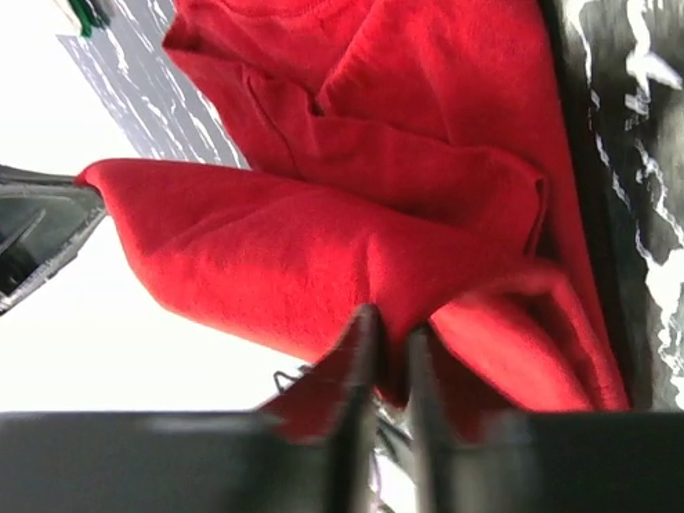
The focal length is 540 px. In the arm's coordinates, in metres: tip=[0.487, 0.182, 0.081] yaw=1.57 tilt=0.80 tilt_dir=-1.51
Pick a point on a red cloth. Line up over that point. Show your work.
Red cloth: pixel (393, 180)
Going straight down, the gripper lands at: (466, 246)
Offset right in the image ~ -0.049 m
Offset up in the image ~ -0.020 m, ignoring height (the point only appears above the landing spot because of the viewpoint)
Image right, in the arm's axes = (cos(yaw), sin(yaw)) = (cos(1.57), sin(1.57)) = (0.001, 1.000)
Image up, in the arm's axes = (-sin(yaw), cos(yaw)) = (-1.000, 0.001)
Move = offset right * image right + offset up * image up = -0.049 * (0.001, 1.000) + (-0.020) * (-1.000, 0.001) = (0.020, -0.049) m
New position = tip + move = (0.487, 0.182) + (0.020, -0.049) = (0.507, 0.133) m
Length of the move = sqrt(0.020**2 + (-0.049)**2) = 0.053 m
Lined up to begin with (within 0.02 m)? 0.053 >= 0.02, so no
